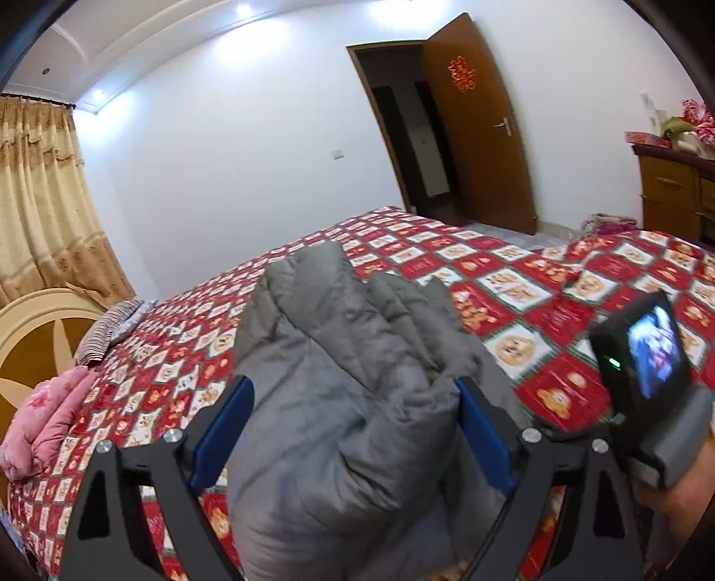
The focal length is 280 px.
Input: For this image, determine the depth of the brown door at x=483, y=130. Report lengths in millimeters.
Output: around 1819 mm
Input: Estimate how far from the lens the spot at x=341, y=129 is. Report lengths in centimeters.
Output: around 199.6 cm
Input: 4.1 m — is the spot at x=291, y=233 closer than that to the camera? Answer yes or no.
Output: yes
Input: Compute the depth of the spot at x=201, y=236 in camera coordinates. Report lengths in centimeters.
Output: around 208.4 cm
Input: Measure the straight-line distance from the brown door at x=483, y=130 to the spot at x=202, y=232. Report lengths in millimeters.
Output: around 2610 mm
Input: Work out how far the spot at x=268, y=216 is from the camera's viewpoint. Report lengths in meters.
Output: around 2.156 m
